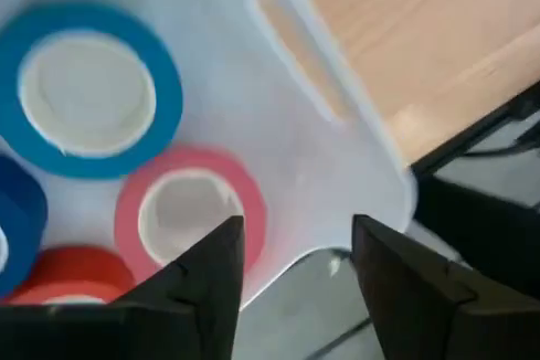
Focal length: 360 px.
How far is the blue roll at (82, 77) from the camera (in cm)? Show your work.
Actual size ≈ 6.1 cm
Edge pixels: (82, 1), (82, 177)
Size in pixels = 177 - 1 = 176 px
Depth = focal length · actual size / size in pixels = 360 · 6.1 / 176 = 12.5 cm
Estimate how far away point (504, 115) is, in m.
0.25
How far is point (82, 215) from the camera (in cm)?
16.5
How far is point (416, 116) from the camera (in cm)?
22.1
